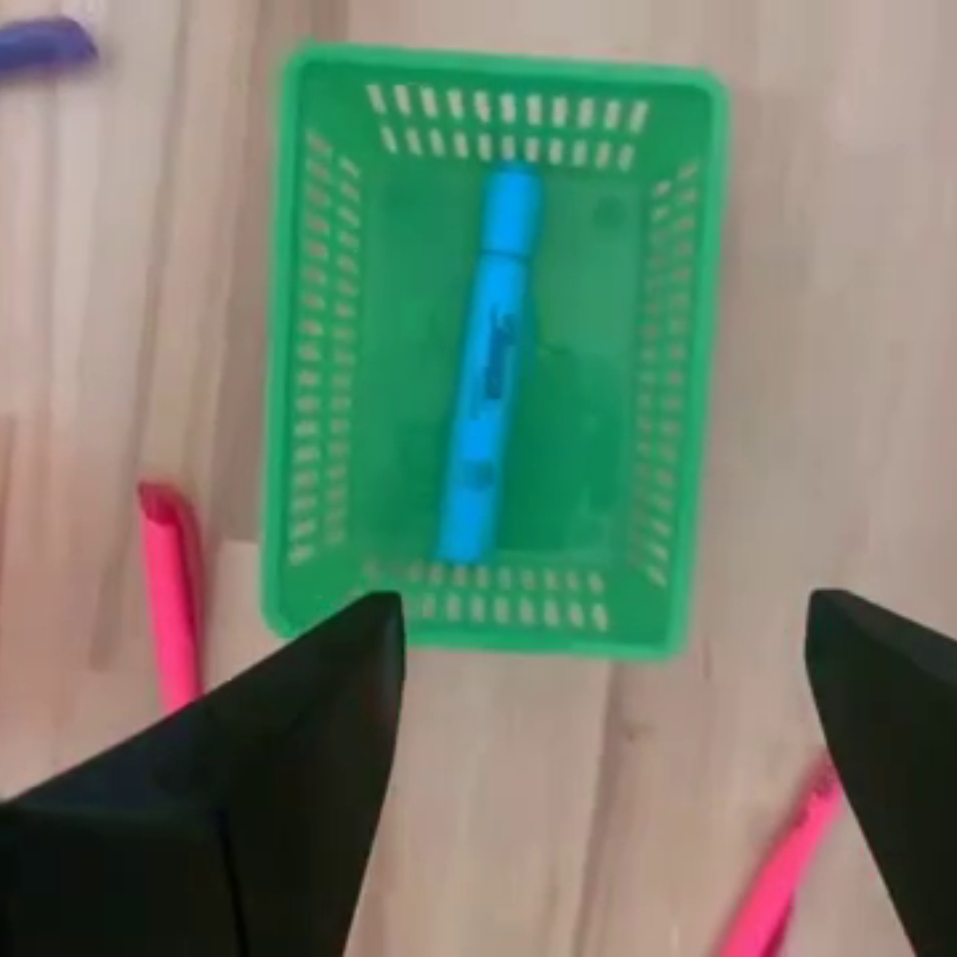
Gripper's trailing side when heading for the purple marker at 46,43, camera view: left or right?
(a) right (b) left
(a) right
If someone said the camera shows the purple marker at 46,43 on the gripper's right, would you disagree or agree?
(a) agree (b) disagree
(b) disagree
